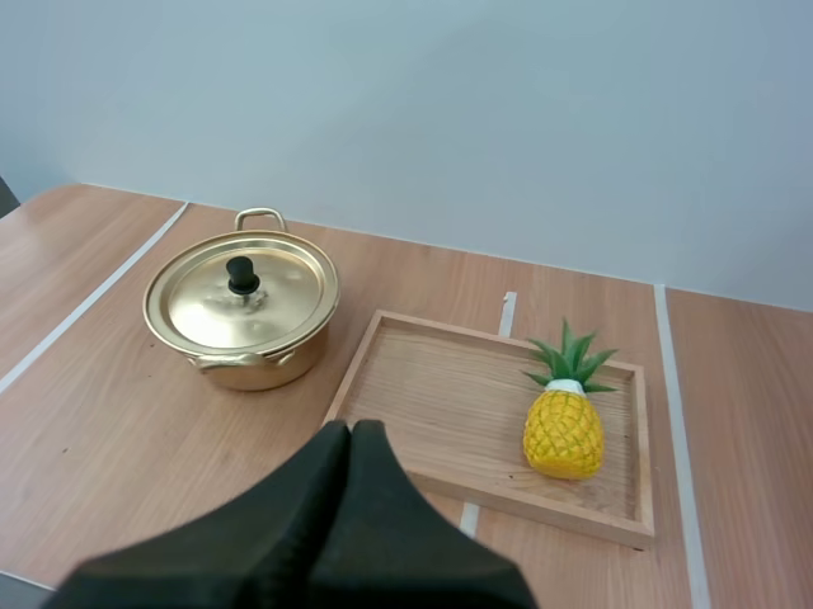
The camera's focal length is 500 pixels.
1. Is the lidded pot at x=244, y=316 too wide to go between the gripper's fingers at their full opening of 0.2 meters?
No.
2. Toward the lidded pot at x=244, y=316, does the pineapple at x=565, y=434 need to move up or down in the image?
Up.
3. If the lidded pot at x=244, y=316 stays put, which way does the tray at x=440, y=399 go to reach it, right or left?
Left.
